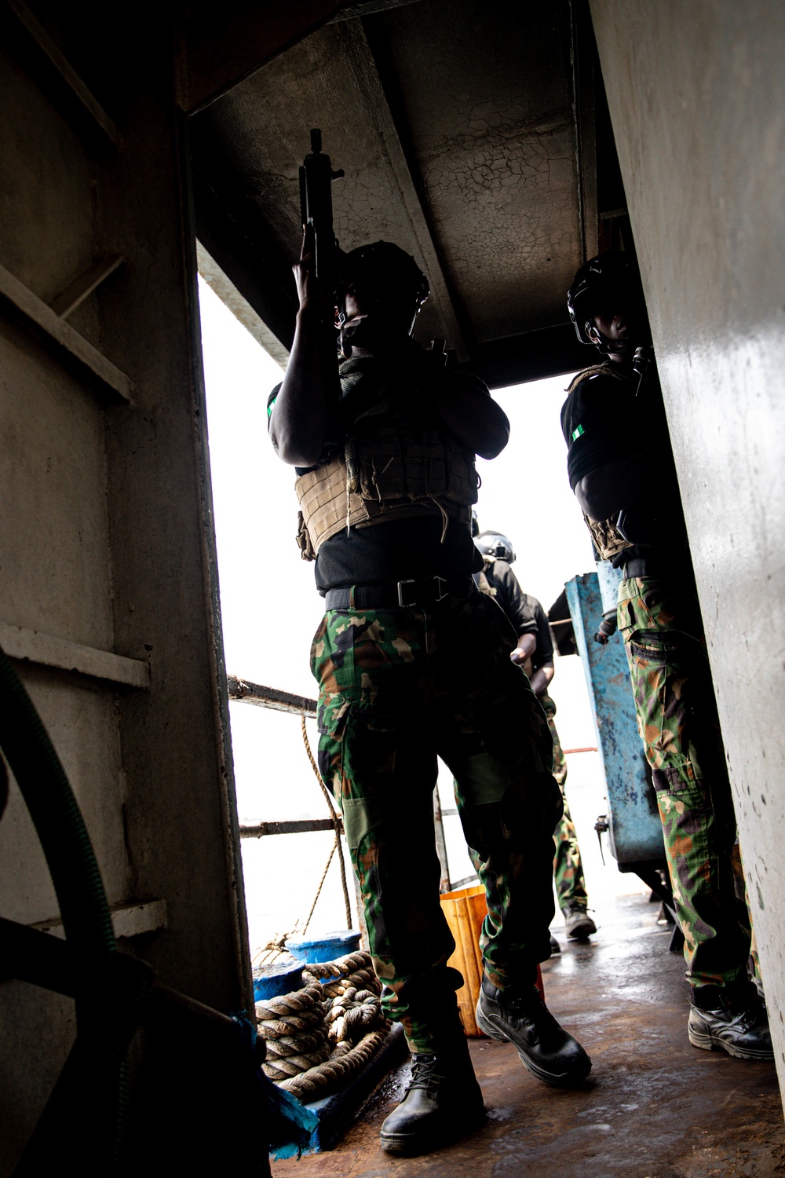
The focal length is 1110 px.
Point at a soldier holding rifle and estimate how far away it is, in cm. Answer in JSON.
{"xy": [418, 674], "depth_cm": 230.2}
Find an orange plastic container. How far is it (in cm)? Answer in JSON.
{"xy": [469, 949], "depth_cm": 277.6}
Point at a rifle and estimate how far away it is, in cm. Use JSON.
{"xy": [320, 210], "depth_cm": 251.7}
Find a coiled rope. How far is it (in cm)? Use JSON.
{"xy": [323, 1026], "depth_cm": 254.6}
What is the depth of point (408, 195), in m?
3.112
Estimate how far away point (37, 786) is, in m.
1.414
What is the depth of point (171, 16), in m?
2.252
